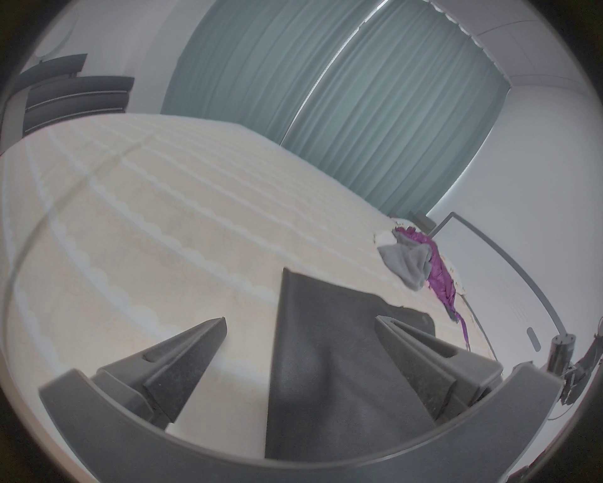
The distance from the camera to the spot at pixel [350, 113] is 118 centimeters.
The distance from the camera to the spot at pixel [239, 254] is 19 centimeters.
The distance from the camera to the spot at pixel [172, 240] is 15 centimeters.
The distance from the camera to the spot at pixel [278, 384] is 10 centimeters.
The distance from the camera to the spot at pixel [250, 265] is 18 centimeters.
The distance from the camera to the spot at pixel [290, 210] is 35 centimeters.
